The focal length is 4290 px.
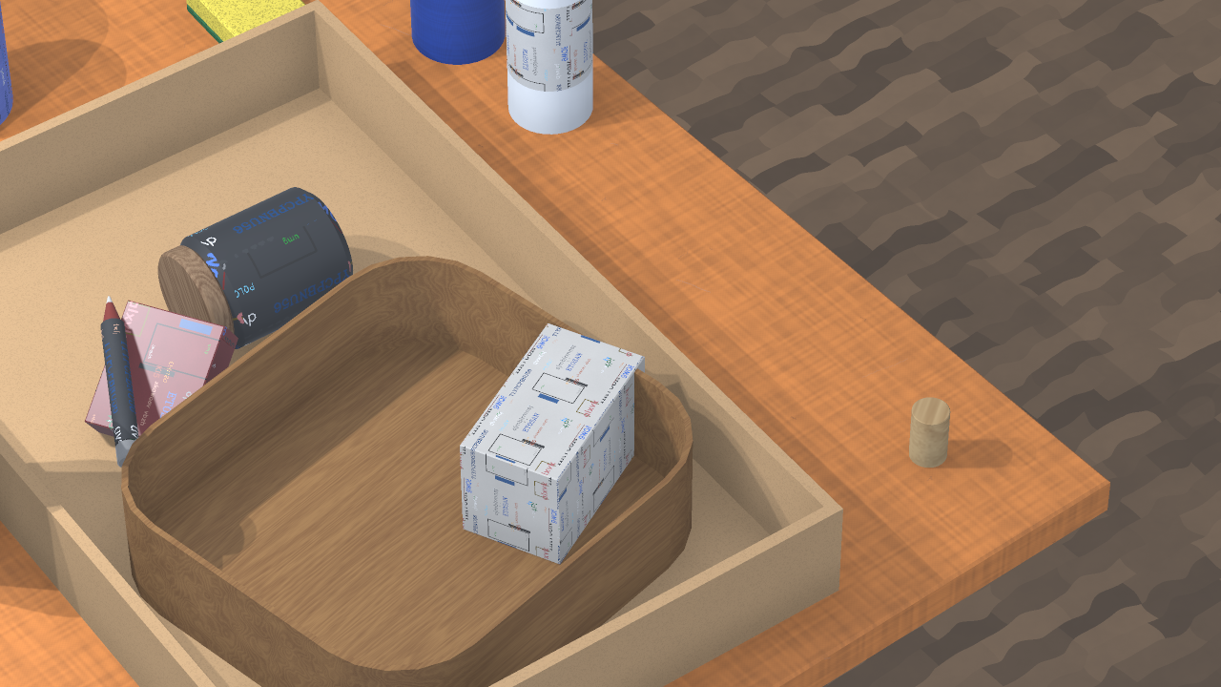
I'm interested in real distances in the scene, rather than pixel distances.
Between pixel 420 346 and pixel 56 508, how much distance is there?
31.0 cm

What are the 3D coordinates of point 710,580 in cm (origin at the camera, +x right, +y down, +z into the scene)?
(6.1, 14.4, 260.9)

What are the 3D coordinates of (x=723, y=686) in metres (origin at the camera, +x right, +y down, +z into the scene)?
(0.070, 0.212, 2.647)

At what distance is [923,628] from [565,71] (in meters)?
0.839

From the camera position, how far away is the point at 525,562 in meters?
2.713

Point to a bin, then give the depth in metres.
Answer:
[362, 496], 2.754 metres

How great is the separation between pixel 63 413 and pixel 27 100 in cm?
31.8

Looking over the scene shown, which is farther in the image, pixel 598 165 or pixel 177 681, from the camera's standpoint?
pixel 598 165

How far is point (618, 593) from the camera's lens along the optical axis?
2677mm

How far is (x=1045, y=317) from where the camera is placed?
12.780ft

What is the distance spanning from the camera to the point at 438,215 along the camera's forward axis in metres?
2.947

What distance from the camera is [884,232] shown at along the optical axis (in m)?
3.976

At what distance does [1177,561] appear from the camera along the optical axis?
368.2 cm

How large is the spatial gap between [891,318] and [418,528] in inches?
14.49

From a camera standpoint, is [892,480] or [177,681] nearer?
[177,681]

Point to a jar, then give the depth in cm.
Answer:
(258, 265), 280.6 cm

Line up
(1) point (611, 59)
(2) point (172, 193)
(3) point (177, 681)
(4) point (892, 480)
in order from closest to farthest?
(3) point (177, 681)
(4) point (892, 480)
(2) point (172, 193)
(1) point (611, 59)

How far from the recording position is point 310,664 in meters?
2.583

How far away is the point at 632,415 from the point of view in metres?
2.750
